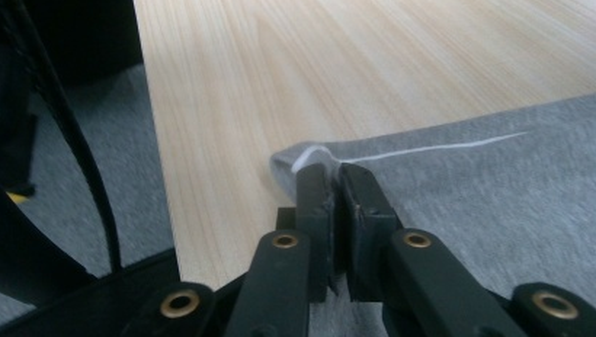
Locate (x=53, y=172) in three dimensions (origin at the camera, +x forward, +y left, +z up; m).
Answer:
(0.942, 0.729, -0.011)

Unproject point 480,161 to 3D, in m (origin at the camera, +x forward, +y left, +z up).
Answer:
(0.120, -0.070, 0.003)

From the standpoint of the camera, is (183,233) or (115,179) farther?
(115,179)

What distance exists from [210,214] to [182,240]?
0.54 inches

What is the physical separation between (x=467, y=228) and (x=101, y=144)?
1116 mm

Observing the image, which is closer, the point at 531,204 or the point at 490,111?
the point at 531,204

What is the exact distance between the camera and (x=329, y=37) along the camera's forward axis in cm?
17.2

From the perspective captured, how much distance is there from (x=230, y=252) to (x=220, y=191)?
2.6 cm

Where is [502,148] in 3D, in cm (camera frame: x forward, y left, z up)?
(12.3, -8.1, 0.8)

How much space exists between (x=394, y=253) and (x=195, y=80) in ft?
0.453

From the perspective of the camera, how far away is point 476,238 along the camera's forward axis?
3.47 inches

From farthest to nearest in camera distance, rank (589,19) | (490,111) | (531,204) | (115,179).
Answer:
1. (115,179)
2. (589,19)
3. (490,111)
4. (531,204)

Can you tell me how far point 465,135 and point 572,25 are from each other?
3.73 inches

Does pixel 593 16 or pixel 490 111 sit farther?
pixel 593 16

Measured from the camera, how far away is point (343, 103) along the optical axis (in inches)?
5.75

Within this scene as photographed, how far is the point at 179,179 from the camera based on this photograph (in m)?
0.133

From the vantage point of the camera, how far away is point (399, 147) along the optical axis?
130 millimetres

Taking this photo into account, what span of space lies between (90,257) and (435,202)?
0.919 meters

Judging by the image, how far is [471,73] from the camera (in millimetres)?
148

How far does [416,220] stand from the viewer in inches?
3.65

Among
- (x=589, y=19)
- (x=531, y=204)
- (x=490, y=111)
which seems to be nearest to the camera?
(x=531, y=204)

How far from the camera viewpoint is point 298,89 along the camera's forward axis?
15.4cm

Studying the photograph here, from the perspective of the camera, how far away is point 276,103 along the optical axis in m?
0.150
